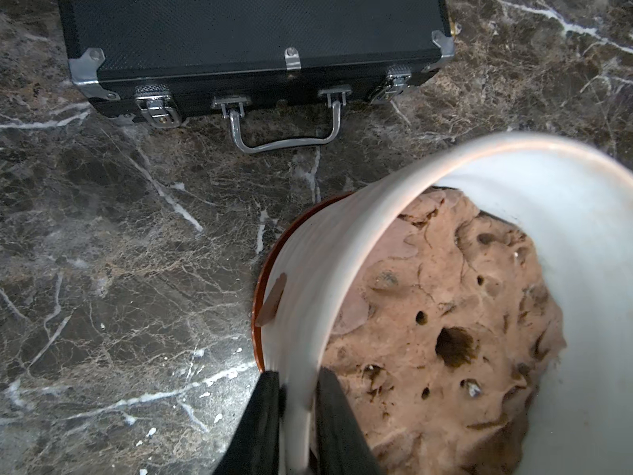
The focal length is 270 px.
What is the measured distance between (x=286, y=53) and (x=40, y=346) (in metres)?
0.291

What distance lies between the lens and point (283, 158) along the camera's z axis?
10.19 inches

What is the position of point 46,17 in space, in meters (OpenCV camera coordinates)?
(-0.231, -0.176, 0.205)

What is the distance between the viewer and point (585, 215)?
126 millimetres

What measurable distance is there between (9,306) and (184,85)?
0.704ft

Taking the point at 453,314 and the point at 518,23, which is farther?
the point at 518,23

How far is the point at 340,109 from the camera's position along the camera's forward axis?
0.252 m

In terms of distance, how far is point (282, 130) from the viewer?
10.20 inches

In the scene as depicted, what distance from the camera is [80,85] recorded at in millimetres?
160

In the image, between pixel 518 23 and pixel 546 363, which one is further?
pixel 518 23

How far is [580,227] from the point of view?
0.428 feet

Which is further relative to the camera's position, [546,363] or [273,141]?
[273,141]

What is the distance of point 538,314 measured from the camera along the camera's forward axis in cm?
15.3

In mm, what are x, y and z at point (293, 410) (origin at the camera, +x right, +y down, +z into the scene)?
(-7, 46, 76)

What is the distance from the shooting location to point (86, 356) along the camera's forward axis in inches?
8.23

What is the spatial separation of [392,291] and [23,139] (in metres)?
0.301

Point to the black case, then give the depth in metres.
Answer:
(254, 44), 0.193 metres

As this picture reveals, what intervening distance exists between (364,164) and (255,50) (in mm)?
143
